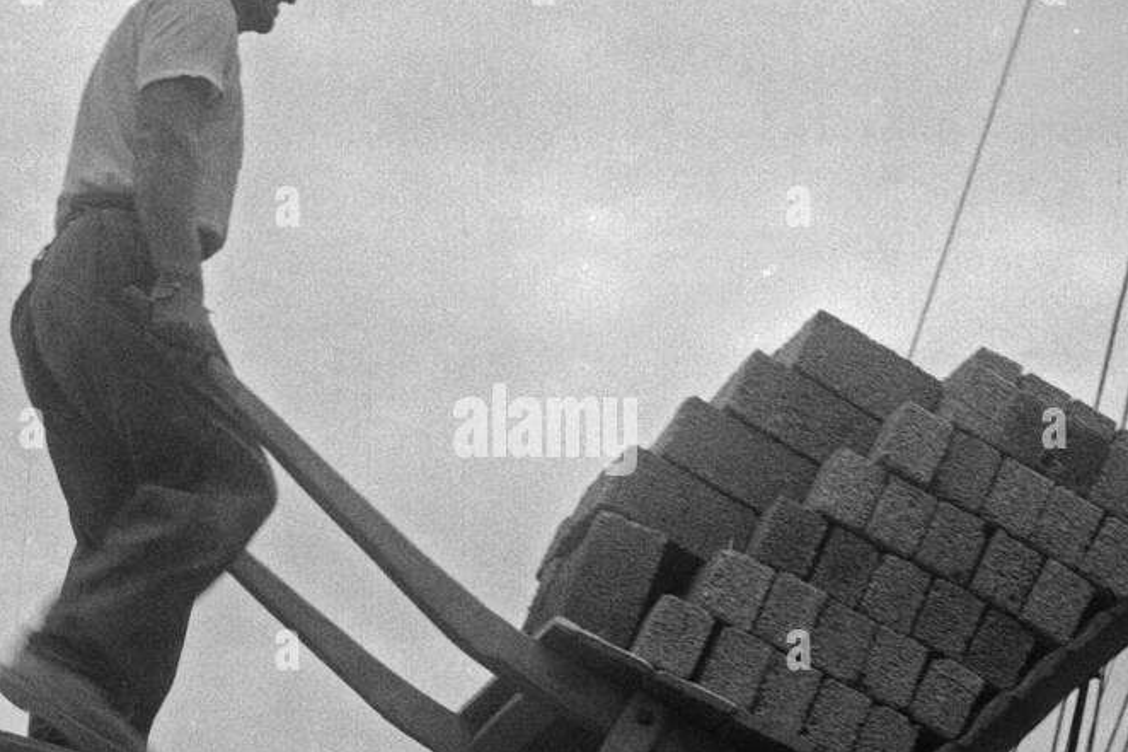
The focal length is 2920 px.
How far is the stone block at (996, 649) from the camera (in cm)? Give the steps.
Endpoints: (980, 616), (1035, 662)
Physical size: about 17.0 cm
Size in the image = sqrt((1035 - 980)^2 + (662 - 616)^2) = 72 px
Depth = focal length * physical size / size in the image = 2920 * 17.0 / 72 = 689.4 cm
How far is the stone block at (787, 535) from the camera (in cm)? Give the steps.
Endpoints: (800, 503), (775, 571)
Physical size: about 17.2 cm
Size in the image = sqrt((800 - 775)^2 + (571 - 503)^2) = 72 px
Depth = focal length * physical size / size in the image = 2920 * 17.2 / 72 = 697.6 cm
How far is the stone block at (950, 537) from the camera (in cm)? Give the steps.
Endpoints: (966, 511), (937, 577)
Physical size: about 17.0 cm
Size in the image = sqrt((966 - 937)^2 + (577 - 511)^2) = 72 px
Depth = focal length * physical size / size in the image = 2920 * 17.0 / 72 = 689.4 cm
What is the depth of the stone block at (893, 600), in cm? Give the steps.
Endpoints: (910, 563), (879, 625)
Physical size: about 16.4 cm
Size in the image = sqrt((910 - 879)^2 + (625 - 563)^2) = 69 px
Depth = focal length * physical size / size in the image = 2920 * 16.4 / 69 = 694.0 cm
